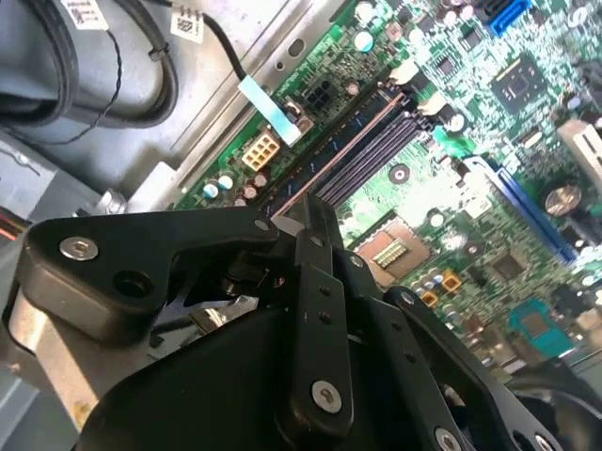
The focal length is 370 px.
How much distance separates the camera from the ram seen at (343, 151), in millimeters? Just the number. 162
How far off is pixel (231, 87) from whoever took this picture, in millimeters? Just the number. 195
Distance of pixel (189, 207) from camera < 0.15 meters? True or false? false
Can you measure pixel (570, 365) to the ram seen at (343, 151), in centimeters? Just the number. 17.9
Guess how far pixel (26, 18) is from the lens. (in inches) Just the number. 6.8
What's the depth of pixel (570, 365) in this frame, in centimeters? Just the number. 20.7
